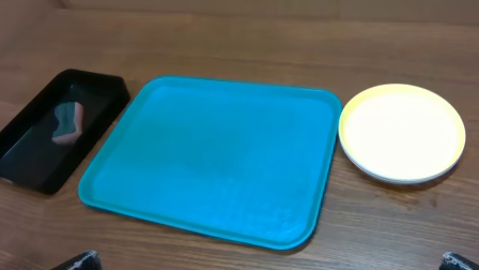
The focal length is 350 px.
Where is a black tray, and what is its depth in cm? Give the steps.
Location: (30, 160)
Opposite edges: (10, 180), (106, 75)
Size in the image = sqrt((106 - 10)^2 + (180 - 75)^2) = 142 px
Actual size ≈ 26.9 cm
Distance from the camera = focal length * actual size / size in the image = 350 * 26.9 / 142 = 66.3 cm
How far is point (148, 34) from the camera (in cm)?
87.3
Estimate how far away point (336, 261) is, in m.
0.45
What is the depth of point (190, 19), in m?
0.88
